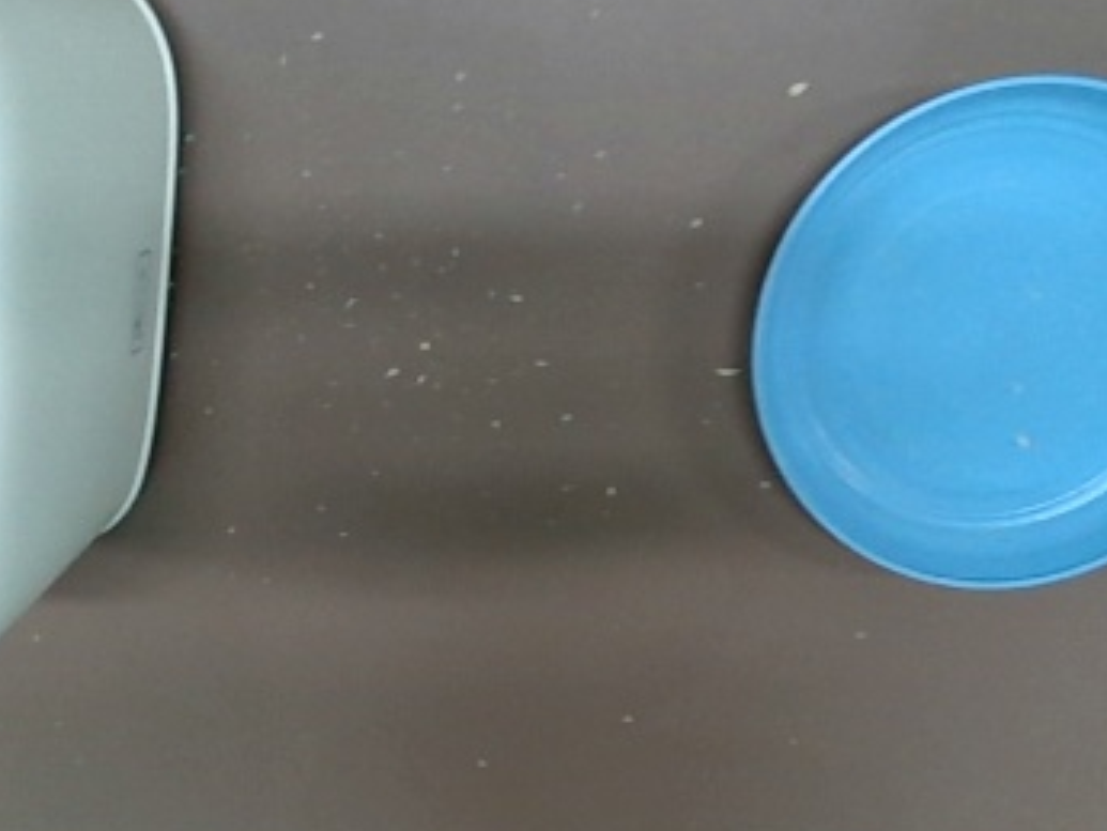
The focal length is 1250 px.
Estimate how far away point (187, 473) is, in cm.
51.1
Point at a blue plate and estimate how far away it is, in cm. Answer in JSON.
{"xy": [1025, 306], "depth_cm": 48.0}
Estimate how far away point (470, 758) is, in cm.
55.3
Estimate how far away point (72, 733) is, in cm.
55.1
